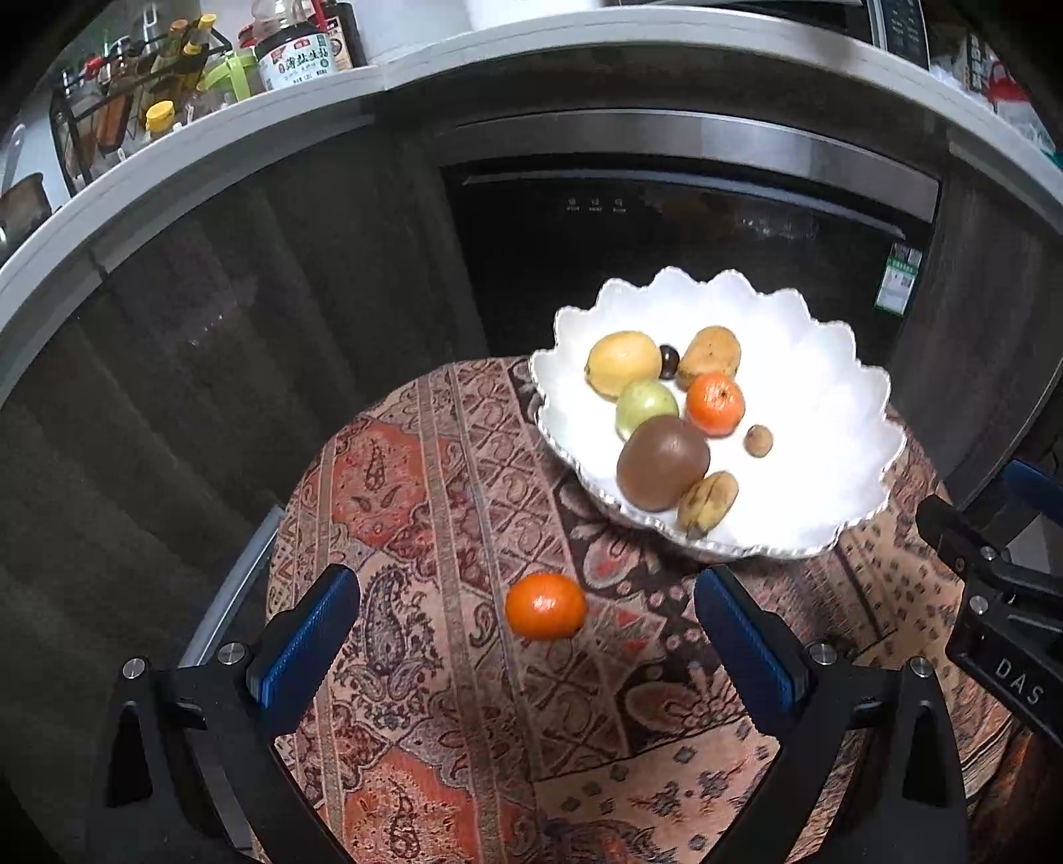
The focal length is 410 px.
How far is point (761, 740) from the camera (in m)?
0.16
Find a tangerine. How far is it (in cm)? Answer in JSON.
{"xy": [544, 604], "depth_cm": 21.0}
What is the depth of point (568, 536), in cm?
27.7
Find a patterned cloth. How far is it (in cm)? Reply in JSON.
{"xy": [448, 739], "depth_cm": 19.8}
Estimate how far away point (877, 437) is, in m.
0.21
